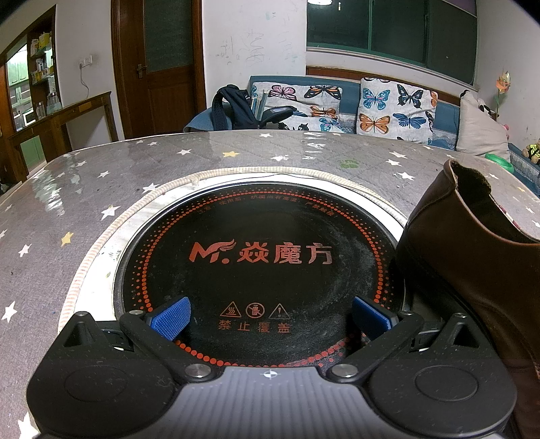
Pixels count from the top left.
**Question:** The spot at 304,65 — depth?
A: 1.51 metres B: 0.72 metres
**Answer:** A: 1.51 metres

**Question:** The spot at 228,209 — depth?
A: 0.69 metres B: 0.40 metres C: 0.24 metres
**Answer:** C: 0.24 metres

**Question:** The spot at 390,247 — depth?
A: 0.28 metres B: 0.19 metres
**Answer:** B: 0.19 metres

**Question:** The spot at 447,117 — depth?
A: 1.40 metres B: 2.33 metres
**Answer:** A: 1.40 metres

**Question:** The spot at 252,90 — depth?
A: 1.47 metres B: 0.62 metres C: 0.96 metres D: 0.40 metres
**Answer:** A: 1.47 metres

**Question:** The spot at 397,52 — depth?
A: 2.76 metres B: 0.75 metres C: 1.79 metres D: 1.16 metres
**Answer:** C: 1.79 metres

